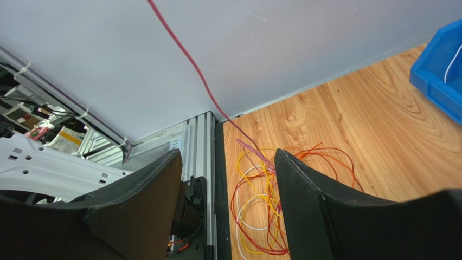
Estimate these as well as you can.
the blue bin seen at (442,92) offset from fingertips along pointing direction = 18.3 cm
the blue bin left/right of gripper = right
